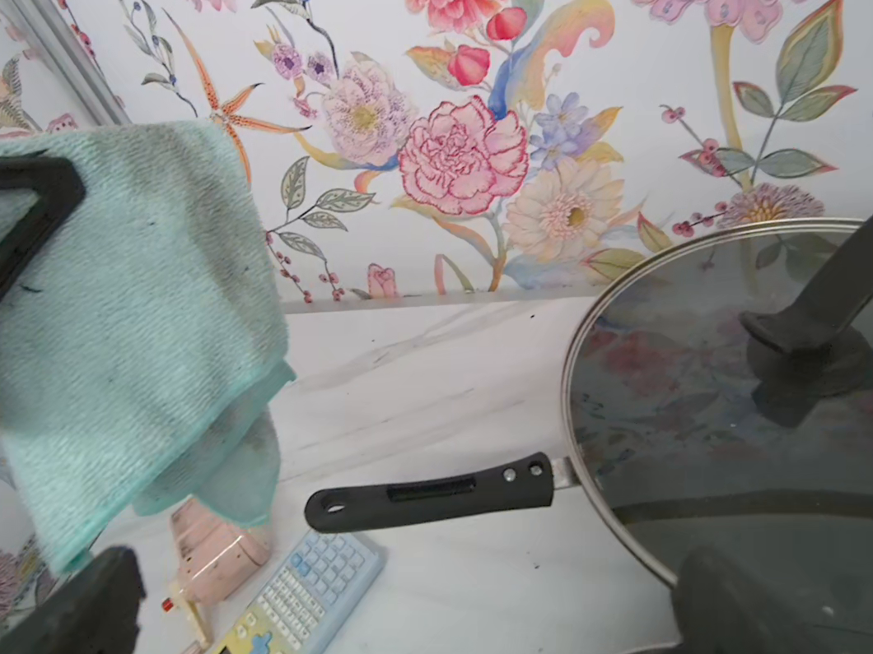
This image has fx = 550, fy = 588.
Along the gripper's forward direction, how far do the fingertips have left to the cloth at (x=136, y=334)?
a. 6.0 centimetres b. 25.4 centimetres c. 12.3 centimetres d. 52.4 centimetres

c.

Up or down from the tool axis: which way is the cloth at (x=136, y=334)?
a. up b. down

b.

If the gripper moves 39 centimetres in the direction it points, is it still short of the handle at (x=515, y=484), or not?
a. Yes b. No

b.

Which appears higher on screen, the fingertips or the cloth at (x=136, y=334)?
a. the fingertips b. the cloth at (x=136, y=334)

b.

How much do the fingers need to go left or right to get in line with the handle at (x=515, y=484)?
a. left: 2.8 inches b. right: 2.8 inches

b.

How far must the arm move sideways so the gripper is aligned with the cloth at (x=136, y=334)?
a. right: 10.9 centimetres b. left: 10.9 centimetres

b.

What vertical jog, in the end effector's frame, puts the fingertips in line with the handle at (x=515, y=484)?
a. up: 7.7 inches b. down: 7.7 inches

b.

